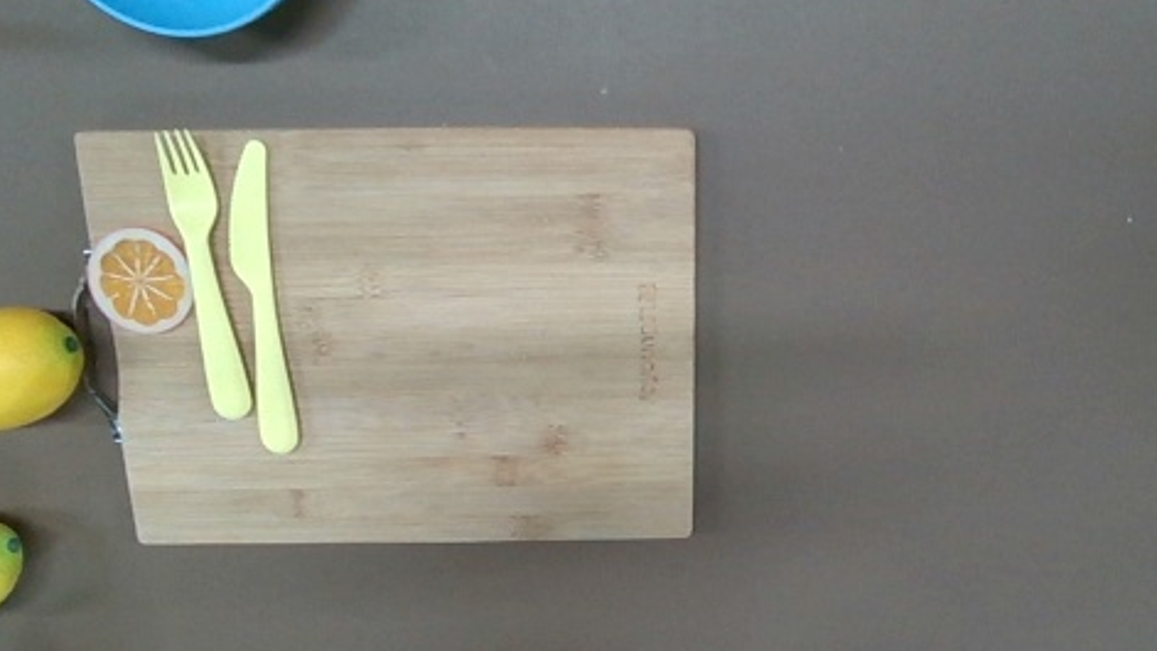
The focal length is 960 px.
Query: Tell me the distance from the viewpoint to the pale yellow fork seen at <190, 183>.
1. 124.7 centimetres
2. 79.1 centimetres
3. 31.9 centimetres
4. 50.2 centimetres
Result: 4. 50.2 centimetres
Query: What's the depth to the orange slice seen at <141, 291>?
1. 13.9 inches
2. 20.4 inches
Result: 2. 20.4 inches
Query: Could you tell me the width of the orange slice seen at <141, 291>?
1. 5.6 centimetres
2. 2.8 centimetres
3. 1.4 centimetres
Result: 1. 5.6 centimetres
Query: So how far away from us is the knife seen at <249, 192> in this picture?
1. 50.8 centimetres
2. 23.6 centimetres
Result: 1. 50.8 centimetres
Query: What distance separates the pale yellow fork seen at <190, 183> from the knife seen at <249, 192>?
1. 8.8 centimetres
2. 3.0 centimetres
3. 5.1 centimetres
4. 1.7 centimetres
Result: 2. 3.0 centimetres
